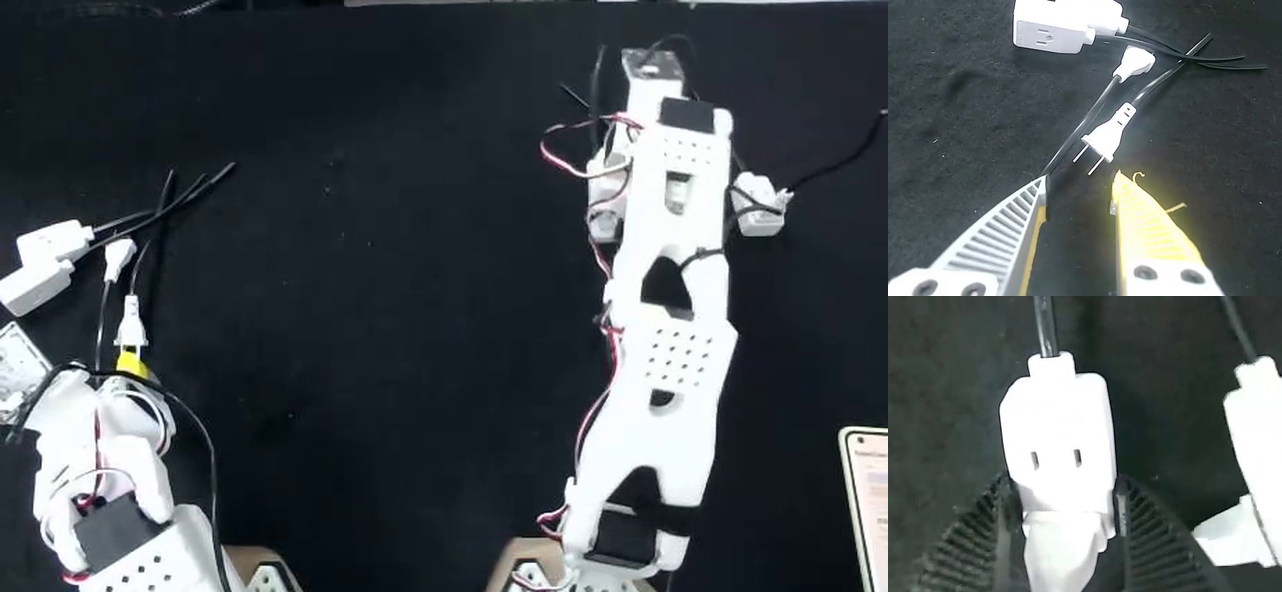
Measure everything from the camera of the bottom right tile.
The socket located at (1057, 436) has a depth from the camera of 107 millimetres.
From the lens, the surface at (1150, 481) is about 134 millimetres away.
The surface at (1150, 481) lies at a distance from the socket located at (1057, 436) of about 42 millimetres.
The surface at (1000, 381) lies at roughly 124 millimetres from the camera.
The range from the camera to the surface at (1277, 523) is 104 millimetres.
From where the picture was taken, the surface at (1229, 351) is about 118 millimetres away.
